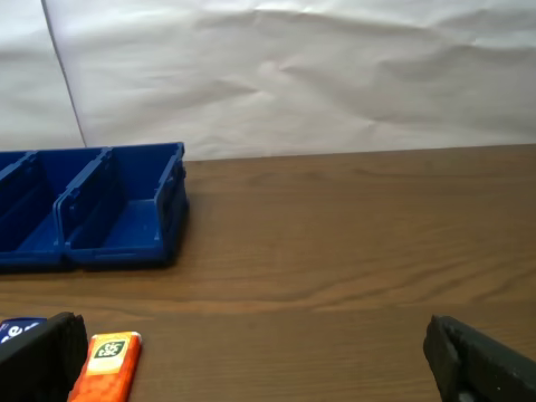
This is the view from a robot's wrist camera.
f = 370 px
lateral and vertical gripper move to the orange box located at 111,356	Left 111 mm, down 152 mm
